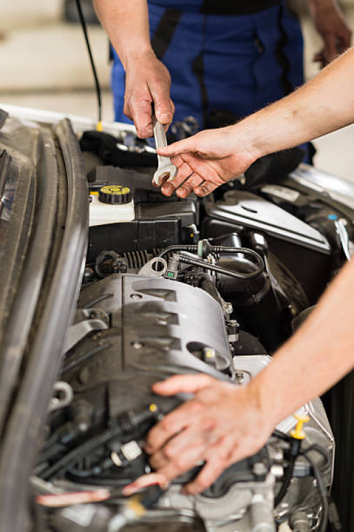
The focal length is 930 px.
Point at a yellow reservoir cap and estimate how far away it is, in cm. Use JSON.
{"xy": [115, 194], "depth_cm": 173.5}
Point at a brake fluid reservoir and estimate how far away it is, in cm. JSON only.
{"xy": [111, 206], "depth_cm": 173.1}
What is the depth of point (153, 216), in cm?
179.2
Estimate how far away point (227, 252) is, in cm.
177.8
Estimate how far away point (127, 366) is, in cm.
135.4
